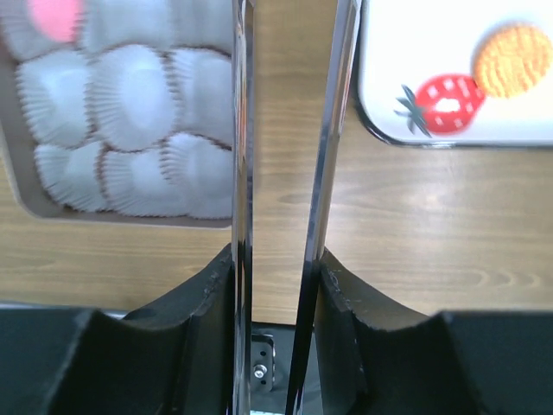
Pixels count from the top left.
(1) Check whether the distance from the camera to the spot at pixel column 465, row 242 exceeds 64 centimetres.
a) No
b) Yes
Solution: a)
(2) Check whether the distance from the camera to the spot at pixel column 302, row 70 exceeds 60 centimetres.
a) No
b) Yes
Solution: a)
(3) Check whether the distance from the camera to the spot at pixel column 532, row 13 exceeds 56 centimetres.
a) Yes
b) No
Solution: b)
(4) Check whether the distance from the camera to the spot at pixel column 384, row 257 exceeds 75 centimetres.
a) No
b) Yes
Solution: a)
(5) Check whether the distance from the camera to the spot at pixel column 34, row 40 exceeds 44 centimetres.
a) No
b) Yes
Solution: a)
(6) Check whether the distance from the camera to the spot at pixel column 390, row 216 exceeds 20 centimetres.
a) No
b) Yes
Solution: b)
